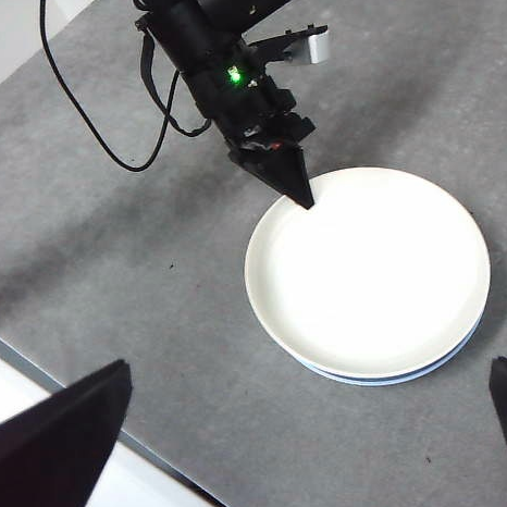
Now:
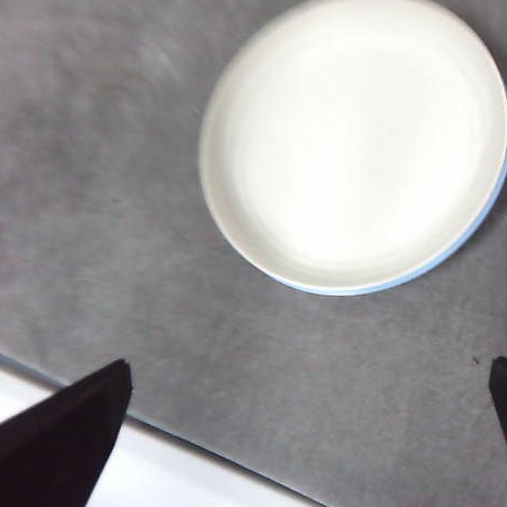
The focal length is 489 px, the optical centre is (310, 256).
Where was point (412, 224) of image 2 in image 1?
[402, 346]
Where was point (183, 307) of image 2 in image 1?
[207, 363]
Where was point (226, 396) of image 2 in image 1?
[225, 444]
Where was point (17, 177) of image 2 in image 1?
[92, 225]
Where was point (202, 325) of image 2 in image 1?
[219, 382]
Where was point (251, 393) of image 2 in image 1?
[247, 446]
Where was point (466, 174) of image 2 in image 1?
[447, 321]
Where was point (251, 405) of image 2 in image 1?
[244, 456]
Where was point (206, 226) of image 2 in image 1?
[242, 305]
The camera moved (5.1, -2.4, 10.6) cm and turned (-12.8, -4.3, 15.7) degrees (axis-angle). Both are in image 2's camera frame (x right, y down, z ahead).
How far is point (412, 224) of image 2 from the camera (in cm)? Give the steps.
Same point in image 1: (402, 346)
Lens distortion: small
With the camera's turn undone = (402, 346) rotated by (12.8, 4.3, -15.7) degrees = (445, 204)
Parallax in x = 445 − 412 = 33 px
Pixels from centre = 445 − 310 = 135 px
Depth = (focal length × move right − pixels from centre × move ahead) ÷ parallax = (489 × 5.1 − 135 × 10.6) ÷ 33 = (2493.9 − 1431) ÷ 33 = 1062.9 ÷ 33 = 32.2 cm
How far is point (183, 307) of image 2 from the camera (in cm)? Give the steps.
Same point in image 1: (207, 363)
Lens distortion: small
With the camera's turn undone = (207, 363) rotated by (12.8, 4.3, -15.7) degrees = (264, 271)
Parallax in x = 264 − 183 = 81 px
Pixels from centre = 264 − 310 = -46 px
Depth = (focal length × move right − pixels from centre × move ahead) ÷ parallax = (489 × 5.1 − (-46) × 10.6) ÷ 81 = (2493.9 − (-487.6)) ÷ 81 = 2981.5 ÷ 81 = 36.8 cm
